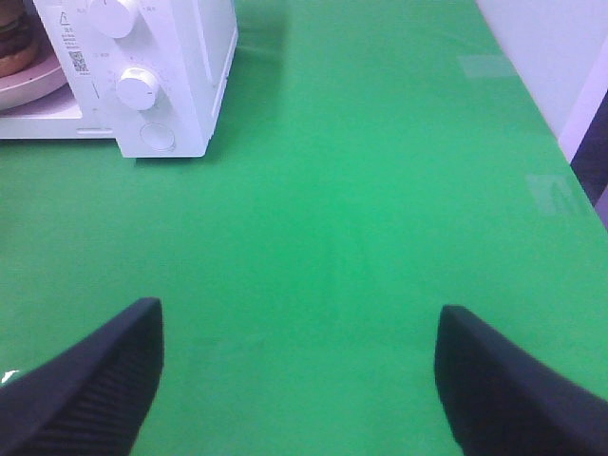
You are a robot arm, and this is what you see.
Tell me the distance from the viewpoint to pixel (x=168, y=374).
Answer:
14.5 in
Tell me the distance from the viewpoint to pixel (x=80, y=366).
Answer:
3.2 in
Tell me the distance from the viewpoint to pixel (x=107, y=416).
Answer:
3.4 in
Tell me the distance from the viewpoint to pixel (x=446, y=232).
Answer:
17.9 in
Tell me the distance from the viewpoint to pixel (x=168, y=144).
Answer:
19.8 in
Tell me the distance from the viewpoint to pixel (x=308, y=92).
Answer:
24.3 in
